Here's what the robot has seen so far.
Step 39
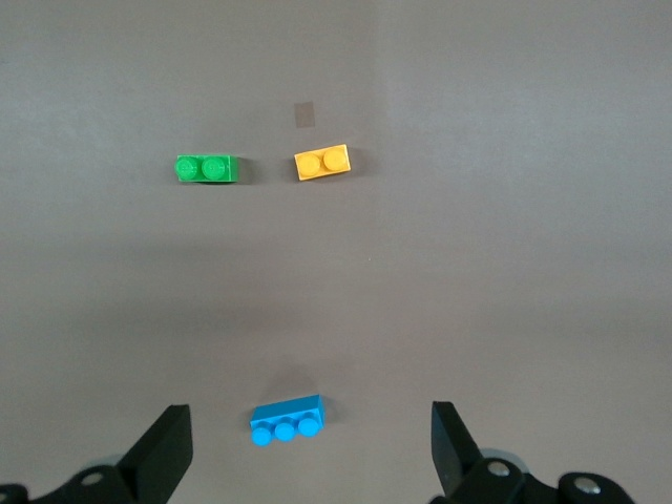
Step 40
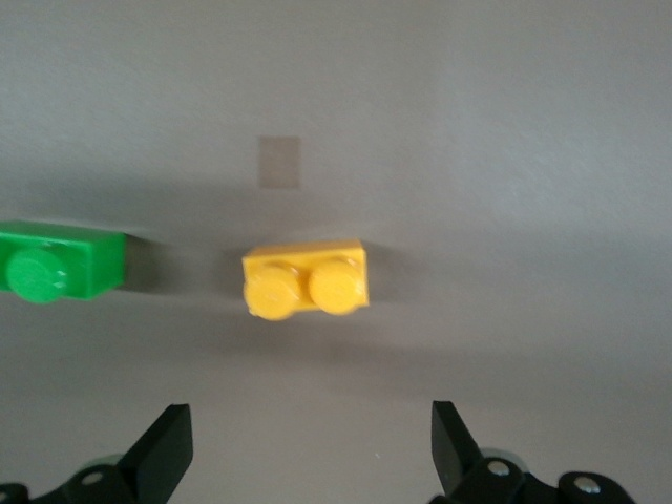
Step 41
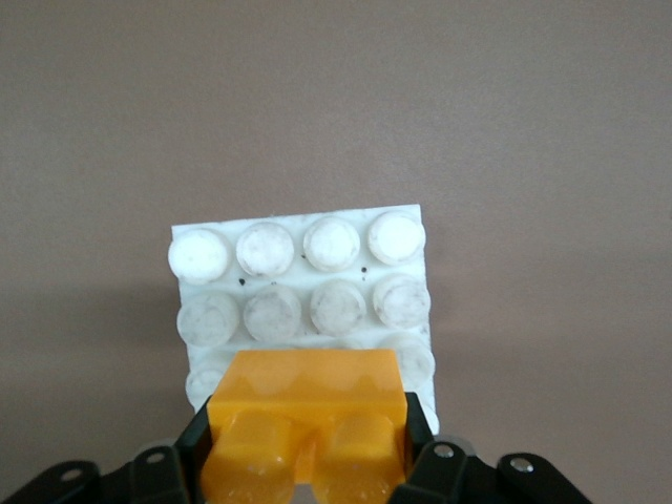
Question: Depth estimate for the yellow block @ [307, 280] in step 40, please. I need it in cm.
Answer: 20.7 centimetres.

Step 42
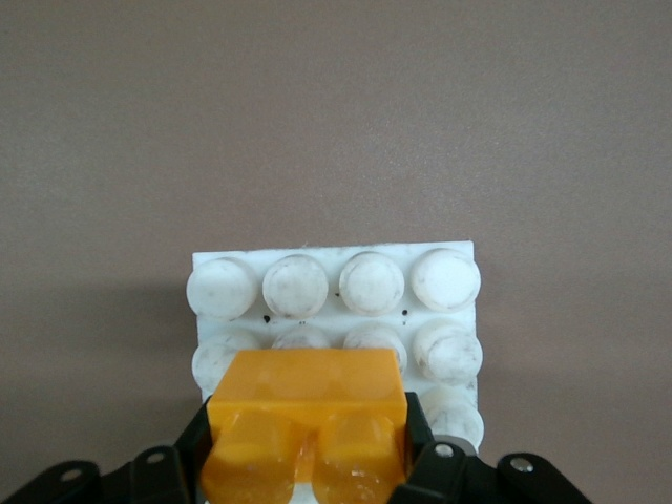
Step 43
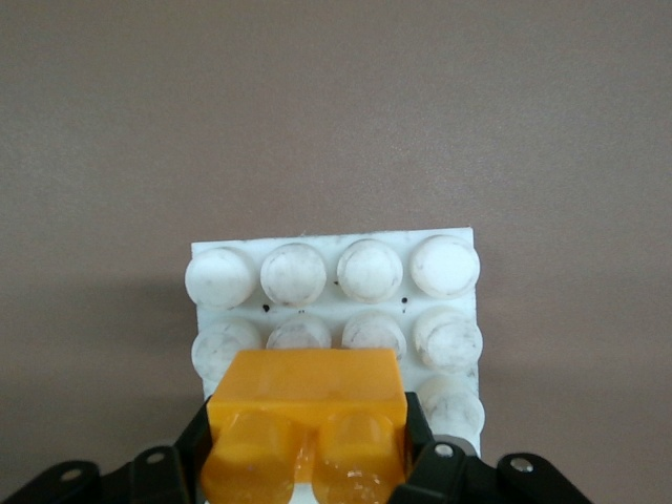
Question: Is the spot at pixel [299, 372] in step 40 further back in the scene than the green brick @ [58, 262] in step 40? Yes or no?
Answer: Yes.

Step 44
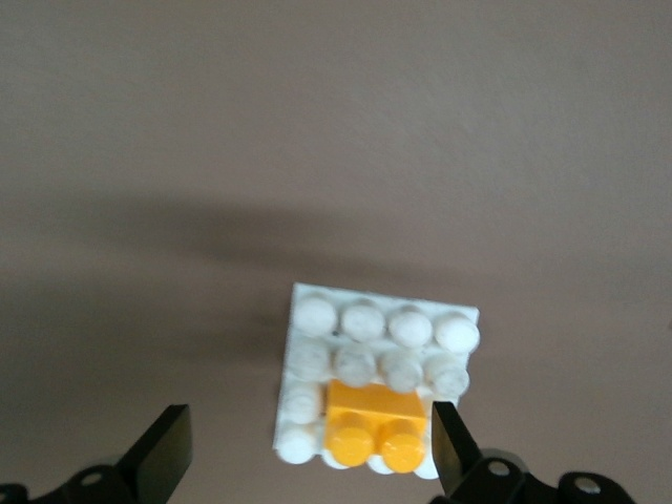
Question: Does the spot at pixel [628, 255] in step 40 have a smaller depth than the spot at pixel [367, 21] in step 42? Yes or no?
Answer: No.

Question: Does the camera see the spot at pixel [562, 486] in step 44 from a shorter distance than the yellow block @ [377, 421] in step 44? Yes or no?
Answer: Yes.

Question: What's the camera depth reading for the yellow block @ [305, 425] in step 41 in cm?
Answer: 12.5 centimetres.

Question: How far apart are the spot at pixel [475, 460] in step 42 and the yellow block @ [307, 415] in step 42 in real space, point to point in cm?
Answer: 5.0 centimetres.

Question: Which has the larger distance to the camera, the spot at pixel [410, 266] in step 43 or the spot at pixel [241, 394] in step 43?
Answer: The spot at pixel [410, 266] in step 43.

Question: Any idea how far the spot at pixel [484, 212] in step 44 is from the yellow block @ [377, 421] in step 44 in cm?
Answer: 15.2 centimetres.

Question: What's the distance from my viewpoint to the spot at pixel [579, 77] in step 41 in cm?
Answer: 21.8 centimetres.

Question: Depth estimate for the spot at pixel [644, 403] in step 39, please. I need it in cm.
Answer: 58.1 centimetres.

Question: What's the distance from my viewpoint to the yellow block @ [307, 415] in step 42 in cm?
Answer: 12.3 centimetres.

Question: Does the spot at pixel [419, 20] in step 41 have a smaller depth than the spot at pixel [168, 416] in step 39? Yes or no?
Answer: No.

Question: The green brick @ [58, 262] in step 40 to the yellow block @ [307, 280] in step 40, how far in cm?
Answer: 11.8 centimetres.

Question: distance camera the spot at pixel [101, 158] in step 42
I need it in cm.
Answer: 18.6 centimetres.

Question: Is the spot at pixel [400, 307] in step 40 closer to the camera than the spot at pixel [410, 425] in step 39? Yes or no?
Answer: Yes.

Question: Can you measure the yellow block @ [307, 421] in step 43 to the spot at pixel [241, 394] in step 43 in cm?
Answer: 2.2 centimetres.

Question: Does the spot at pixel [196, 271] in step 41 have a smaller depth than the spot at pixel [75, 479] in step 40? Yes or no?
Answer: No.

